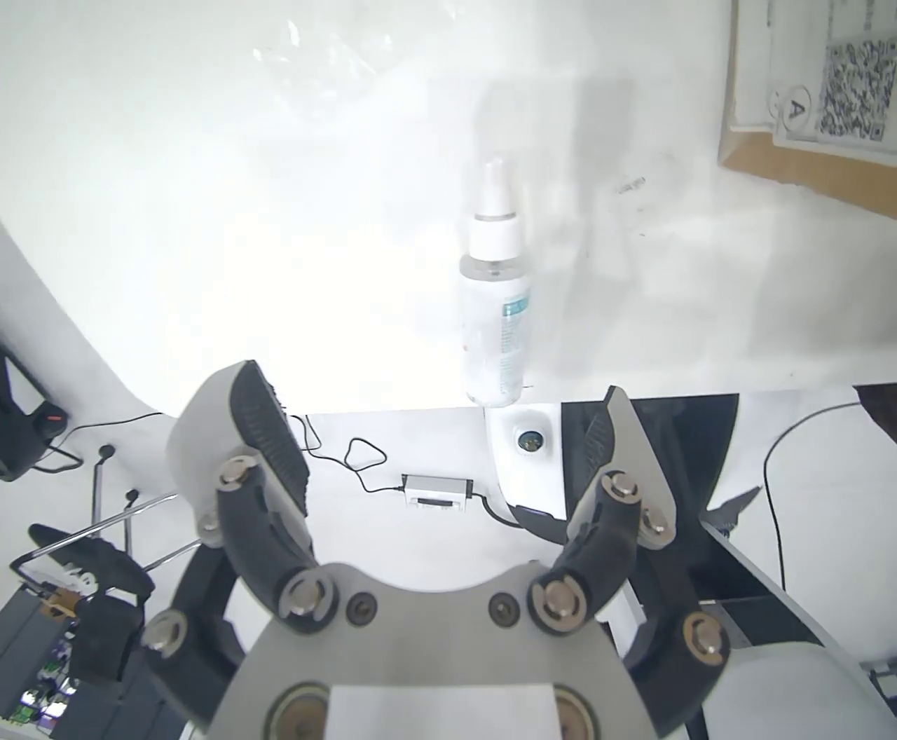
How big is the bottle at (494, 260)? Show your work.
Physical size ≈ 13.6 cm
Endpoints: (490, 161), (500, 406)
Size in pixels = √((500 − 490)² + (406 − 161)²) = 245 px
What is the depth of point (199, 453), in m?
0.087
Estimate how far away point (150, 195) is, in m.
0.197
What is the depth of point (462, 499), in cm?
130.4
